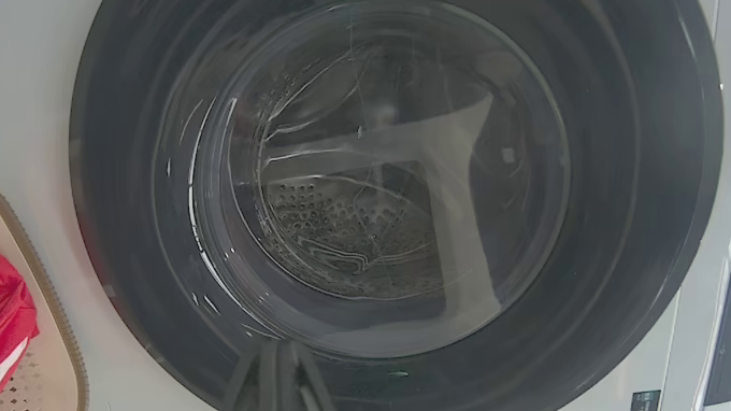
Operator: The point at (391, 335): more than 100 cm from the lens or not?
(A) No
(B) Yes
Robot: (A)
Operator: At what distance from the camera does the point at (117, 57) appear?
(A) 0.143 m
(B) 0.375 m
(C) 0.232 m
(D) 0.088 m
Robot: (B)
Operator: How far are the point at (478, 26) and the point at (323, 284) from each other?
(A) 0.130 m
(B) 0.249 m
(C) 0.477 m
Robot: (B)
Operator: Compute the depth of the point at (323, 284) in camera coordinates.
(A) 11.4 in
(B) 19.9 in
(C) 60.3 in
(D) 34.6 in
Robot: (B)
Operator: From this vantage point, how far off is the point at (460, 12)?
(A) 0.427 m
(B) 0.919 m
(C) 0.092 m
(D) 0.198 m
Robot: (A)
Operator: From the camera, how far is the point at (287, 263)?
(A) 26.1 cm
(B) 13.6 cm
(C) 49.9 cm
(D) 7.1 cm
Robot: (C)
